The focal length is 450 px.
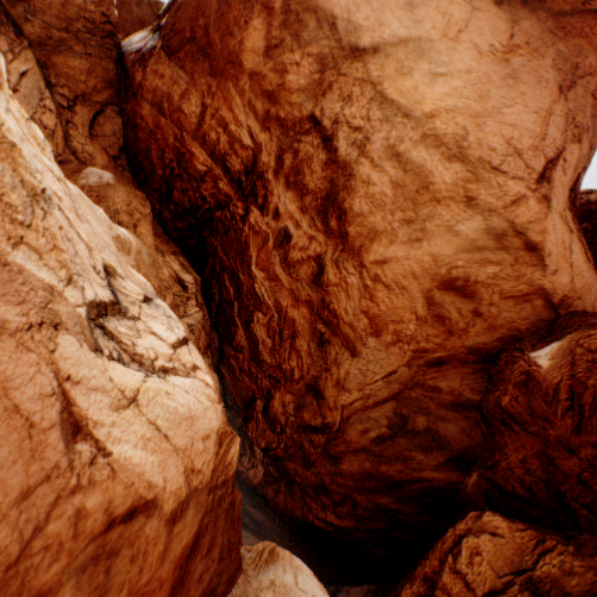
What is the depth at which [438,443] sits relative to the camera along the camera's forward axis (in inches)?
611

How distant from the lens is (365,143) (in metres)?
14.3

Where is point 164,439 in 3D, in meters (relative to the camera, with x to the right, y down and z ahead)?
(-1.93, 2.03, 6.08)

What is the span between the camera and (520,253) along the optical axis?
604 inches

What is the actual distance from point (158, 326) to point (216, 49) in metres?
12.9

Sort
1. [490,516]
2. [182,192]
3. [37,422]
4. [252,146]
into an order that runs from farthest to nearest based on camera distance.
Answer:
[182,192] → [252,146] → [490,516] → [37,422]

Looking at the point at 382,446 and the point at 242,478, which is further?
the point at 242,478

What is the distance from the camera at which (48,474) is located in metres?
4.43

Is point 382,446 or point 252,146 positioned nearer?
point 382,446

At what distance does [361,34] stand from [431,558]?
600 inches

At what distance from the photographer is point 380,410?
15.3 meters

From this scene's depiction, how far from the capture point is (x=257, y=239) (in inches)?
669

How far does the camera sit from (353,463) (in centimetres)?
1570

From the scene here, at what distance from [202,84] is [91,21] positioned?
710 centimetres

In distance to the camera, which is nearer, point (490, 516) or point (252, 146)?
point (490, 516)

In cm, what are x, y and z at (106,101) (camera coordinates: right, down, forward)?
(-856, -870, 1939)

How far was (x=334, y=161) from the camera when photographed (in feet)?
48.3

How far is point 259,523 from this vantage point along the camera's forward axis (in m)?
22.0

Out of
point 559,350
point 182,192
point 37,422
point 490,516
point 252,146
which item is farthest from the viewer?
point 182,192

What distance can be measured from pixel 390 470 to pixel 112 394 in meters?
12.2

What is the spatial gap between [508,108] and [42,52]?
16.3 metres

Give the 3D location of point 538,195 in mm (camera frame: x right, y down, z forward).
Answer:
(7553, -3247, 15774)

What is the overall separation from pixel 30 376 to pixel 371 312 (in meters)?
11.7
